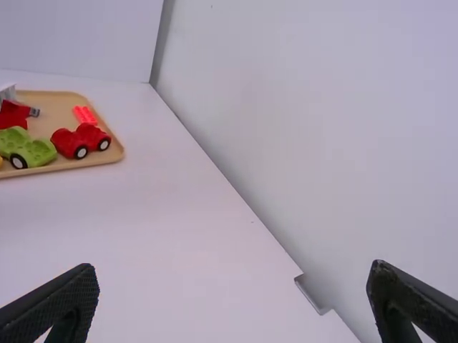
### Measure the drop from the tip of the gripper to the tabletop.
0.26 m.

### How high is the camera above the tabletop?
0.34 m.

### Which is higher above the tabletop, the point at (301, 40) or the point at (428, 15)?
The point at (428, 15).

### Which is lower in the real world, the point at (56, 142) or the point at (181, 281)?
The point at (181, 281).

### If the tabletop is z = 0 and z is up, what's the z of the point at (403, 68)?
0.33 m.

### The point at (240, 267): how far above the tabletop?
0.00 m.

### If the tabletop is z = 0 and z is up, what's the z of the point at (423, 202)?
0.20 m.

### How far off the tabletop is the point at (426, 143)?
0.26 m.

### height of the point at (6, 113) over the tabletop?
0.02 m.

